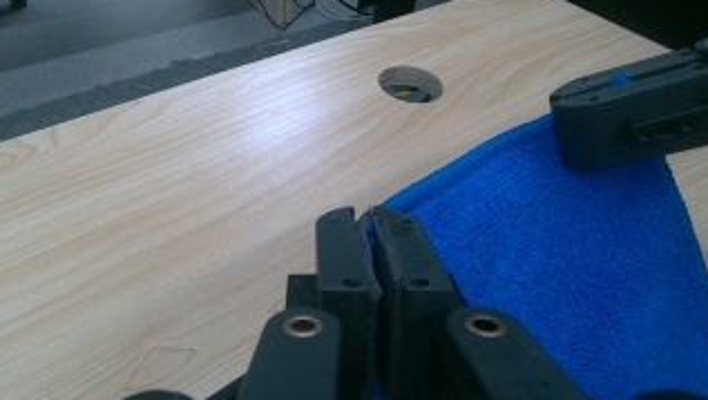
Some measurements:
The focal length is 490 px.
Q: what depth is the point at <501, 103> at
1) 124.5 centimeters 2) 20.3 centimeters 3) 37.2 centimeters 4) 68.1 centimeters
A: 3)
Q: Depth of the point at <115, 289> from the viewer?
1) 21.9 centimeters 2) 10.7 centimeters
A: 1)
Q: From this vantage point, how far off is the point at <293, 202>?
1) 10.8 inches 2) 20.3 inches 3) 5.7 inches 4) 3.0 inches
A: 1)
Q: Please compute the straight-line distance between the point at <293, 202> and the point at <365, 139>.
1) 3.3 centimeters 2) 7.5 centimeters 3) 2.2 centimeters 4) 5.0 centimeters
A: 2)
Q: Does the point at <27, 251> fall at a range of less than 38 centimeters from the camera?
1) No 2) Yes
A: 2)
